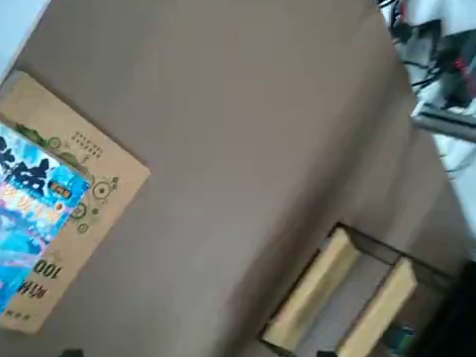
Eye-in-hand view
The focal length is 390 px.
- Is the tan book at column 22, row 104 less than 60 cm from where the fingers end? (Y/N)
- Y.
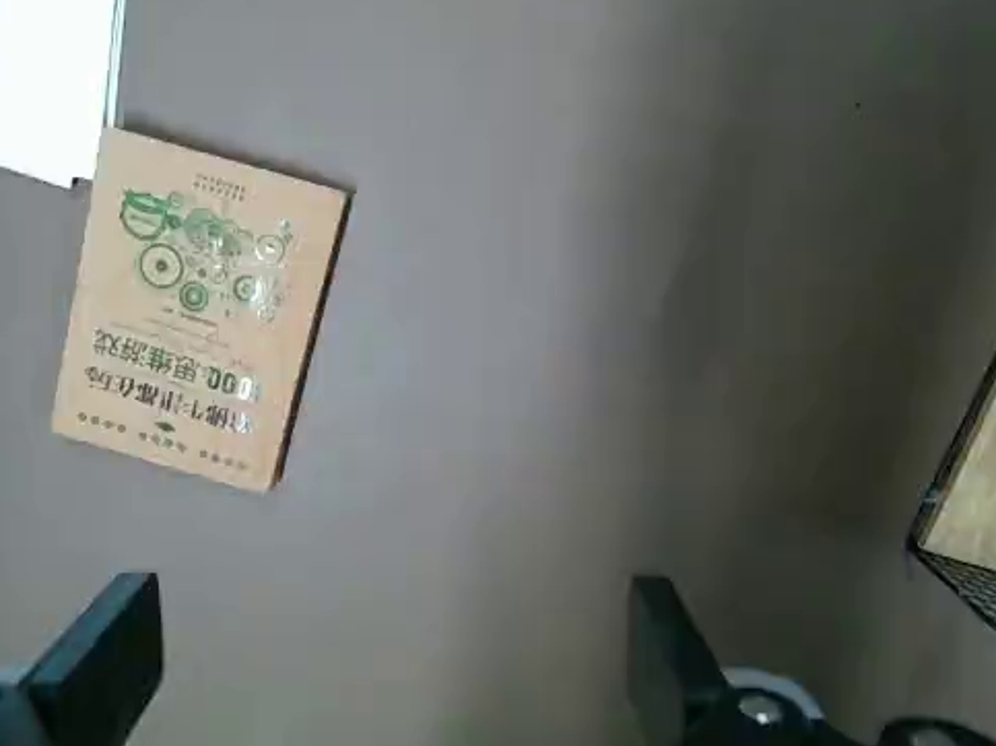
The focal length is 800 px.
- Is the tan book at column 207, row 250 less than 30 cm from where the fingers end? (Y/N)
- N.
